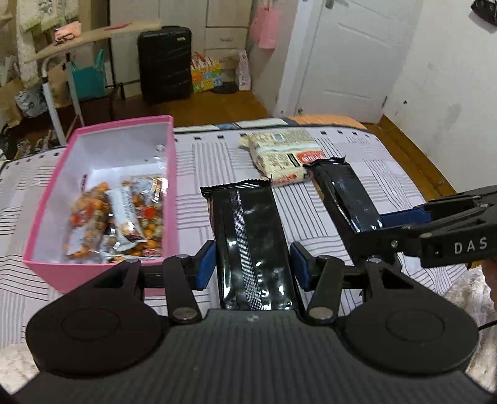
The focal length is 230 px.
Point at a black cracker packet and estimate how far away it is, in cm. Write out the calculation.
Location: (254, 274)
Edges: (217, 254), (286, 241)
Apparent span = √((286 − 217)² + (254 − 241)²) = 70 px
Actual span ≈ 4.1 cm
Distance from the camera = focal length × actual span / apparent span = 230 × 4.1 / 70 = 13.5 cm
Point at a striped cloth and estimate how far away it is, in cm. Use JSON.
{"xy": [211, 157], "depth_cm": 47.2}
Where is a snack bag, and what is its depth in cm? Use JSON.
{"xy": [280, 154], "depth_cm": 43.9}
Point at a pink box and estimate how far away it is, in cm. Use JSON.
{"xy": [112, 150], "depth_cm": 39.5}
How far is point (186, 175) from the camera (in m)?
0.43
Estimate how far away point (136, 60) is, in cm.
127.4
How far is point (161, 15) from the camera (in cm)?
112.5
